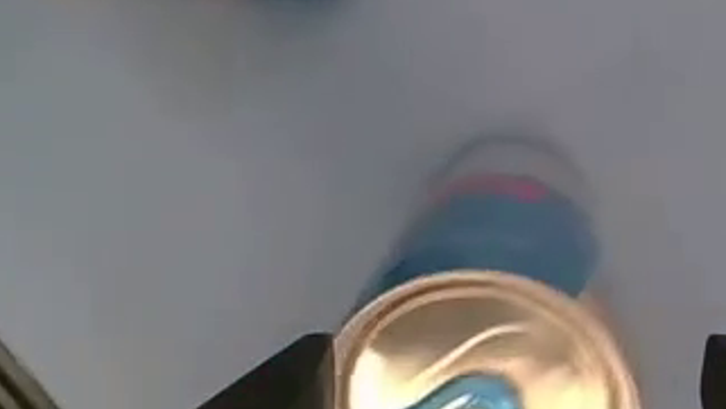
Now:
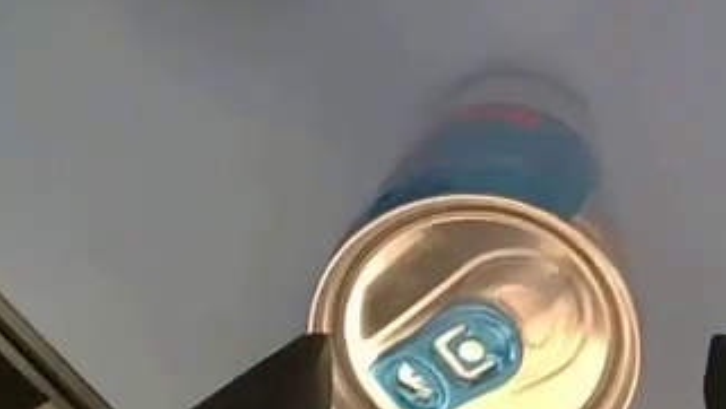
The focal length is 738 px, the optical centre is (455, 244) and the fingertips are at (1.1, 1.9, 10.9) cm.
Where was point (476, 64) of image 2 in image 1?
[478, 129]
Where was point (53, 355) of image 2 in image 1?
[37, 392]
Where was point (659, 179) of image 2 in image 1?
[656, 252]
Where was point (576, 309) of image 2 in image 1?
[577, 384]
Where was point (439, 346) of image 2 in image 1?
out of view
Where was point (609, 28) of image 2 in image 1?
[609, 102]
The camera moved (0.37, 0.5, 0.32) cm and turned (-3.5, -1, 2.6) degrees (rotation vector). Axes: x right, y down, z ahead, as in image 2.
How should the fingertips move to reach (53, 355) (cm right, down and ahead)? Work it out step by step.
Same point in image 1: (37, 392)
Lens distortion: small, but the parallax is too slight for a reliable depth
Depth ≈ 27.9 cm
Right of the camera ≈ -15.4 cm
Down from the camera ≈ 4.3 cm
Offset = (right, down, depth) − fingertips = (-15.4, 4.3, 27.9) − (1.1, 1.9, 10.9) = (-16.5, 2.4, 17.0) cm
If I closed now, would that point be between the fingertips? no
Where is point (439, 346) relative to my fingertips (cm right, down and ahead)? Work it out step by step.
Same point in image 1: out of view, so can't triangulate
Depth ≈ 11.3 cm
Right of the camera = (x − centre x) × depth / focal length = (439 − 455) × 11.3 / 738 = -0.2 cm
Down from the camera = (y − centre y) × depth / focal length = (346 − 244) × 11.3 / 738 = 1.6 cm
Offset = (right, down, depth) − fingertips = (-0.2, 1.6, 11.3) − (1.1, 1.9, 10.9) = (-1.3, -0.3, 0.4) cm
If I closed now, would that point be between the fingertips? yes
